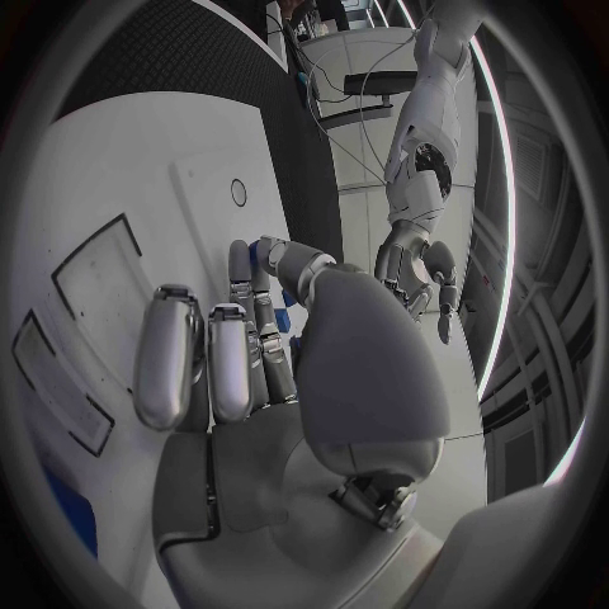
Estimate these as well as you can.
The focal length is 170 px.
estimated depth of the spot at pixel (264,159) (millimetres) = 190
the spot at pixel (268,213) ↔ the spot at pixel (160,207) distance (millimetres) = 137
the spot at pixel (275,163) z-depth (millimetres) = 223
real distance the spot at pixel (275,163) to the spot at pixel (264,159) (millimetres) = 39
